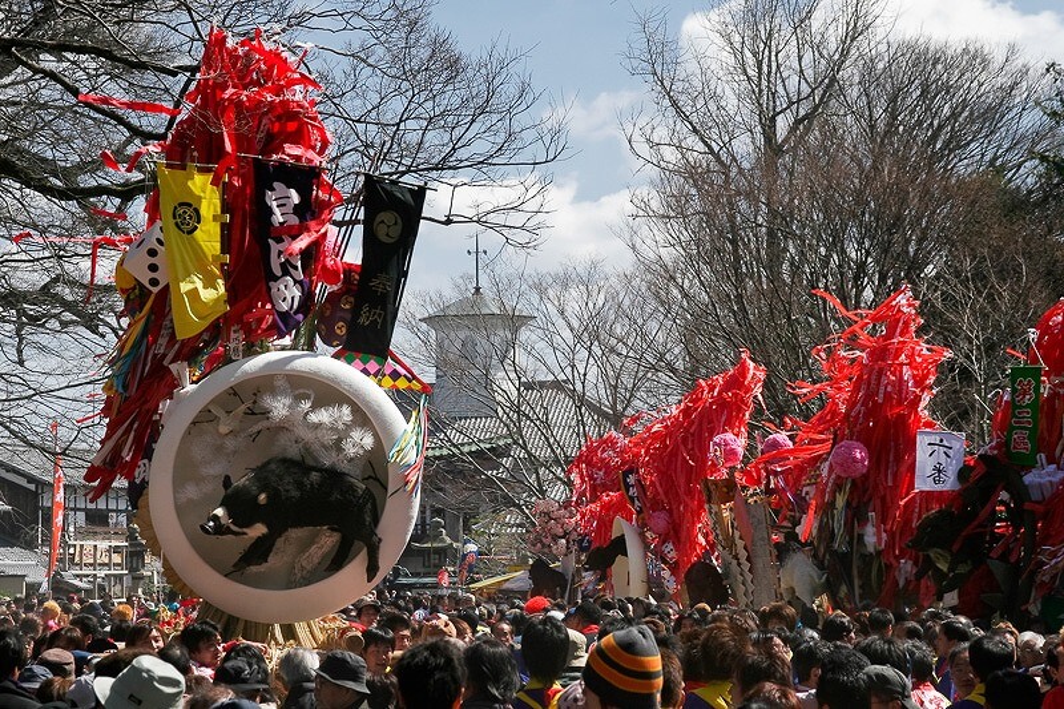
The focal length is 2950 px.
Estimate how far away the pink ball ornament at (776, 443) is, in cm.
3221.9
